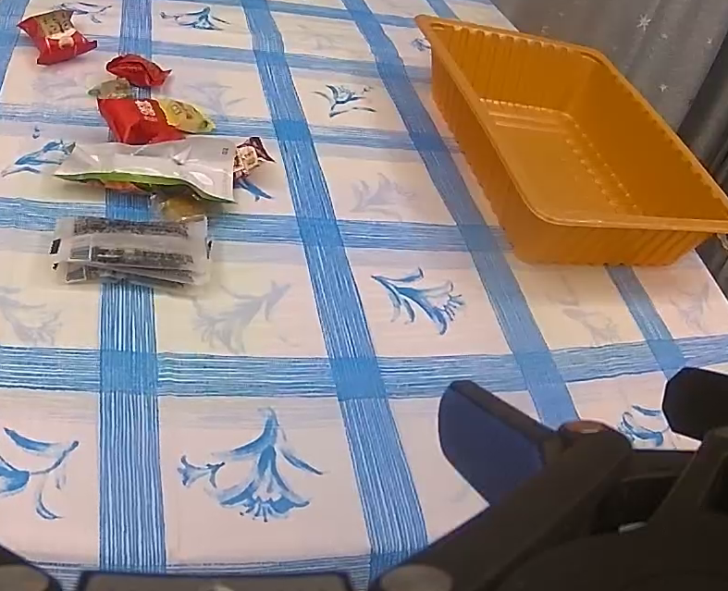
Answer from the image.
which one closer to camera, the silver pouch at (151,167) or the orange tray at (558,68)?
the silver pouch
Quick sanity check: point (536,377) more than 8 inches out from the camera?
yep
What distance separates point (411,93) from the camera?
59.9 centimetres
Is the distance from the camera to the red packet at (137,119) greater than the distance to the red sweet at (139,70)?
nope
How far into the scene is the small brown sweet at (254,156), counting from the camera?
43.7 centimetres
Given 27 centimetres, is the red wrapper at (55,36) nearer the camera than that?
nope
